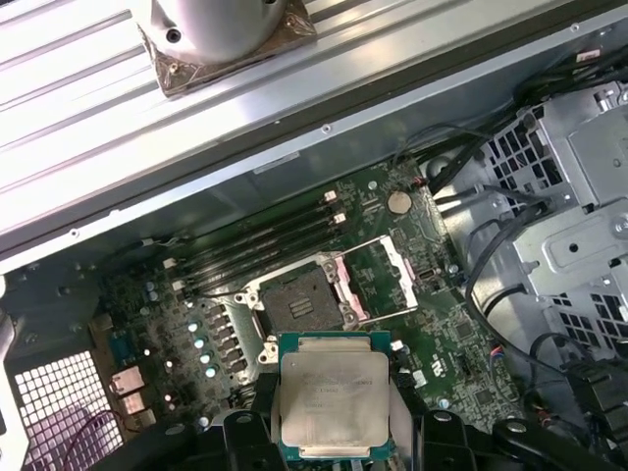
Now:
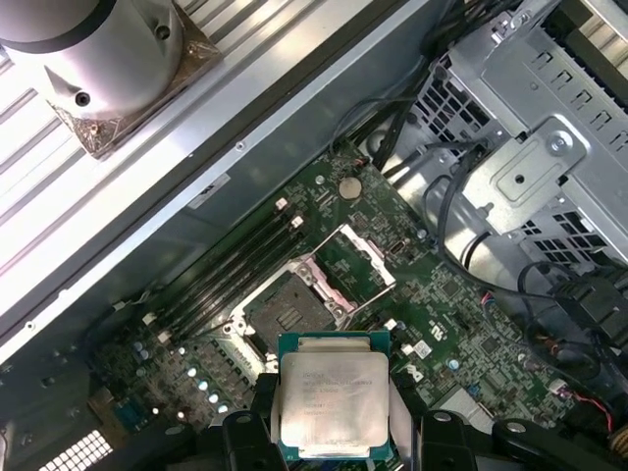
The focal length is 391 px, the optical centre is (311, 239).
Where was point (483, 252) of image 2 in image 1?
[505, 306]
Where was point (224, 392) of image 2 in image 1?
[215, 357]
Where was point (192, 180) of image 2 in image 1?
[270, 146]
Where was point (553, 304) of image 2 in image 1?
[561, 379]
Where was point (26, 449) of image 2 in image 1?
[27, 347]
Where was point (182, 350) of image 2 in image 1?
[189, 304]
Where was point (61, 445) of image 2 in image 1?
[55, 354]
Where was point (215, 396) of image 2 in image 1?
[206, 357]
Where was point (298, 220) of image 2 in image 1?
[341, 217]
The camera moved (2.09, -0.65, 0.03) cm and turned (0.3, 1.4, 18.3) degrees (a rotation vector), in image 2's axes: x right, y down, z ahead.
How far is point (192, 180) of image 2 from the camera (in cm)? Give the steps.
Match in image 1: (270, 146)
Lens distortion: small
With the camera's turn undone = (270, 146) rotated by (-0.3, -1.4, -18.3) degrees = (234, 167)
Parallax in x = 234 - 192 = 42 px
Pixels from centre = 234 - 311 = -77 px
Depth = (focal length * move right - pixels from centre * move ahead) / parallax = (391 * 2.09 - (-77) * 0.03) / 42 = (817.19 - (-2.31)) / 42 = 819.5 / 42 = 19.5 cm
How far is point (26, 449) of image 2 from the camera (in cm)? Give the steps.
Match in image 1: (27, 347)
Lens distortion: small
With the camera's turn undone = (27, 347) rotated by (-0.3, -1.4, -18.3) degrees = (62, 438)
Parallax in x = 62 - 26 = 36 px
Pixels from centre = 62 - 311 = -249 px
Depth = (focal length * move right - pixels from centre * move ahead) / parallax = (391 * 2.09 - (-249) * 0.03) / 36 = (817.19 - (-7.47)) / 36 = 824.66 / 36 = 22.9 cm
